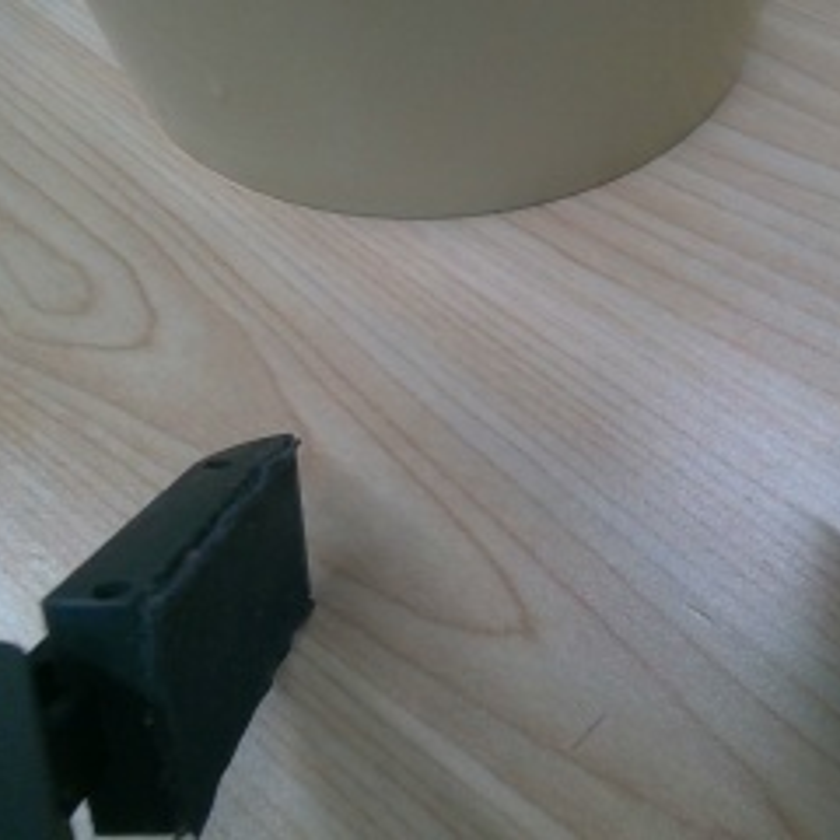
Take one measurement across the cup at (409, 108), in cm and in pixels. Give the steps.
Real size ≈ 10.1 cm
Edges: (152, 108), (712, 108)
Apparent size = 712 - 152 = 560 px
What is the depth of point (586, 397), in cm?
11.6
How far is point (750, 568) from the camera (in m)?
0.103
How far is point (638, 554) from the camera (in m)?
0.104
